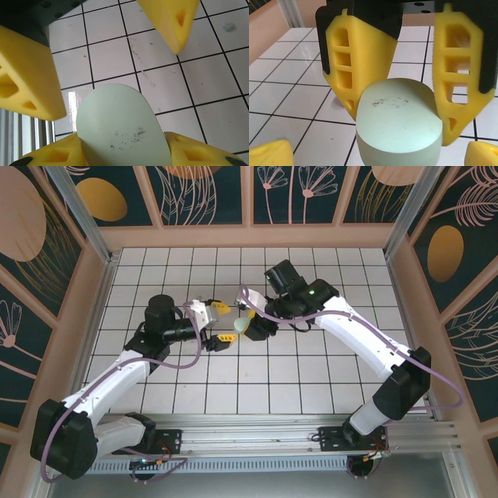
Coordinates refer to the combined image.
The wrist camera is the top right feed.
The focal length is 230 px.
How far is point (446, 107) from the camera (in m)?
0.10
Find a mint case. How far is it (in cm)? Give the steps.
Position in the image: (399, 129)
Opposite edges: (356, 131), (442, 131)
Span in pixels = 442 - 356 = 86 px
Actual span ≈ 3.7 cm
Distance = focal length * actual span / span in pixels = 230 * 3.7 / 86 = 9.9 cm
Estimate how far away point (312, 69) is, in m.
0.60
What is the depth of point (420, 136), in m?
0.09
